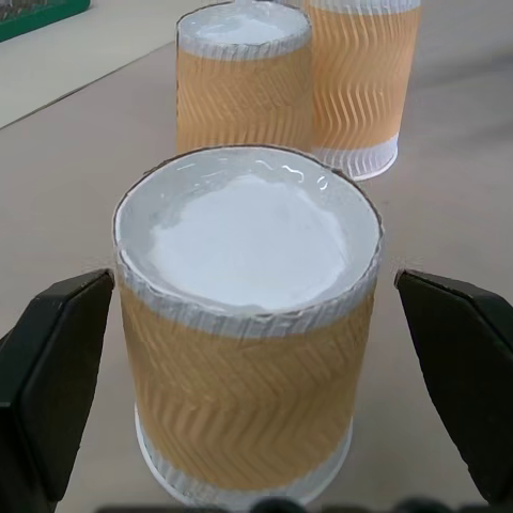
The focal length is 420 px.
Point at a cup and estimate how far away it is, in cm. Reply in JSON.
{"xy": [250, 245], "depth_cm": 8.3}
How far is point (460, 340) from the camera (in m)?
0.08
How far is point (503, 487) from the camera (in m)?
0.07
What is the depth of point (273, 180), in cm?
10.0
